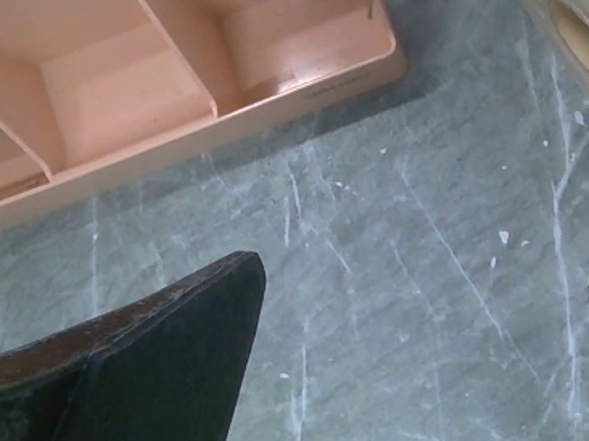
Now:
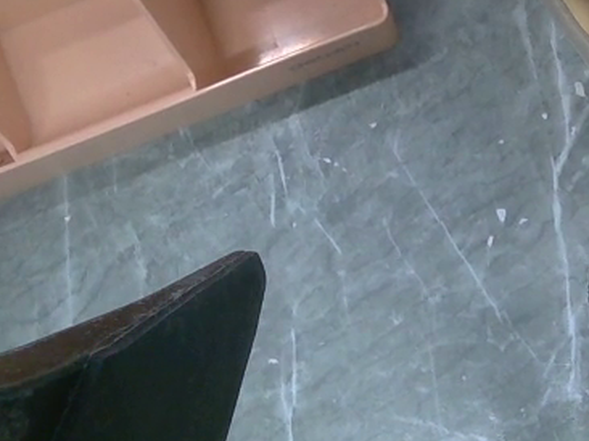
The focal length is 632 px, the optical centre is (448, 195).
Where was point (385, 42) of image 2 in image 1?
[394, 73]
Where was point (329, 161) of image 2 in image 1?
[340, 185]
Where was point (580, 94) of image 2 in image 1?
[579, 122]
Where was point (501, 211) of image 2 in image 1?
[503, 234]
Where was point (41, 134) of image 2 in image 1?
[74, 157]
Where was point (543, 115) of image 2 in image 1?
[544, 142]
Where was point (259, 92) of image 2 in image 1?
[277, 119]
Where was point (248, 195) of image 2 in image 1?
[264, 217]
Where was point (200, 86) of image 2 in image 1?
[221, 113]
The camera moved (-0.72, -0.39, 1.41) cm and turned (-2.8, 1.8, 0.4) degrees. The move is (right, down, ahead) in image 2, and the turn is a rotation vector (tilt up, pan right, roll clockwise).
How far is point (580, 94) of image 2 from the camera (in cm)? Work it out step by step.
Match in image 1: (579, 122)
Lens distortion: small
Corrected for the turn = (579, 122) rotated by (2.8, -1.8, -0.4) degrees = (559, 90)
Shift in x = 559 - 580 = -21 px
Pixels from centre = 559 - 448 = 111 px
Depth = (focal length * move right - pixels from centre * move ahead) / shift = (632 * (-0.72) - 111 * 1.41) / (-21) = (-455.04 - 156.51) / (-21) = -611.55 / (-21) = 29.1 cm
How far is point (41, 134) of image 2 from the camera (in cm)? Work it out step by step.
Match in image 1: (74, 157)
Lens distortion: too large to triangulate
Depth by eye: about 26.9 cm
